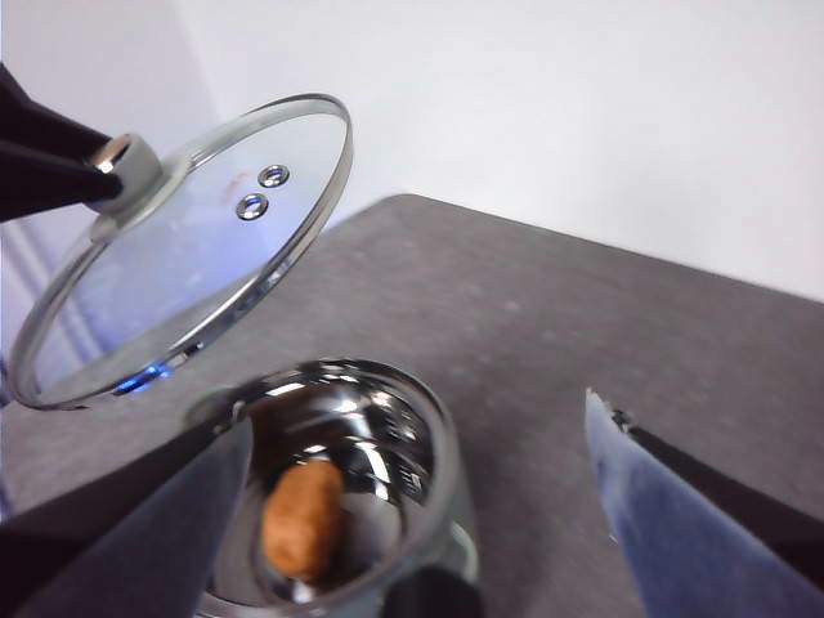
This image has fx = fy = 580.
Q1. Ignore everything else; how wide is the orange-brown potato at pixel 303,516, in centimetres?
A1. Something like 6.2cm.

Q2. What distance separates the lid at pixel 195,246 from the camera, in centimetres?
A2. Its depth is about 28.1cm.

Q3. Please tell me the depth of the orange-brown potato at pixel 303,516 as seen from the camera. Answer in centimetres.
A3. Estimated at 43.7cm.

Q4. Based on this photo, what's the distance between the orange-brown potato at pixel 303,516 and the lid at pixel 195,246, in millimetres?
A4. About 244mm, straight-line.

